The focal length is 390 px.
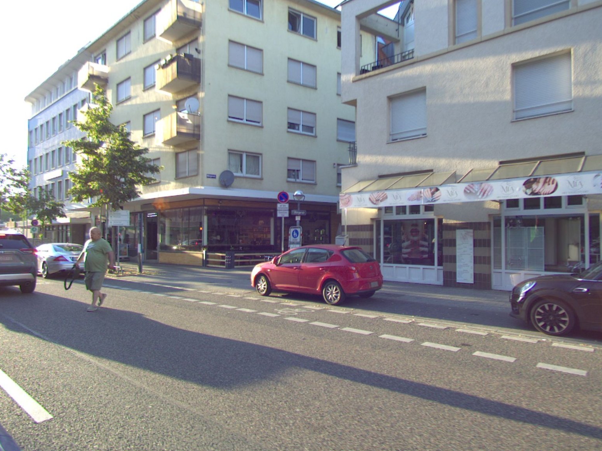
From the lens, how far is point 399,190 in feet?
39.7

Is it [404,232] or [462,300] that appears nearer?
[462,300]

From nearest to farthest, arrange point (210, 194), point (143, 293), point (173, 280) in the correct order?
point (143, 293)
point (173, 280)
point (210, 194)

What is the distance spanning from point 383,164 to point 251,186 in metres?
10.4

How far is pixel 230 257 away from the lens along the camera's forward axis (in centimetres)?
1949

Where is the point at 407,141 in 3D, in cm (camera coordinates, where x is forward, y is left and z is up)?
(1334, -363, 278)

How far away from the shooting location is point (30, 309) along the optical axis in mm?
7792

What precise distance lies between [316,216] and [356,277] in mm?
16265

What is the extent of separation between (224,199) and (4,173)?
23194 mm

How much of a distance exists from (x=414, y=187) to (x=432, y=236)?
2224 mm

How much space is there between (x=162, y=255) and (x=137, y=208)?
4.48m

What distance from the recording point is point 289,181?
24.0m

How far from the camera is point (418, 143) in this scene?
43.0 feet

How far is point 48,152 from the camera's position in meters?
37.2

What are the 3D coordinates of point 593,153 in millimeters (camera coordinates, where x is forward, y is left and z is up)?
(10058, -7428, 1785)

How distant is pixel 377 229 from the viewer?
14.2 m

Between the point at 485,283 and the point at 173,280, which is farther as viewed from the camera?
the point at 173,280

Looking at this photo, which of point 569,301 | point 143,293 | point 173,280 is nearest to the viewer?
point 569,301

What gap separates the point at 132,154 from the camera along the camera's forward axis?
1843cm

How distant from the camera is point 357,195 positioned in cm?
1307

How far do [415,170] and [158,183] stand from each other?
55.0 ft

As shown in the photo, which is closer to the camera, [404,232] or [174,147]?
[404,232]

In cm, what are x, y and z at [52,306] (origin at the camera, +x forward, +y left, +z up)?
(836, 540, -172)
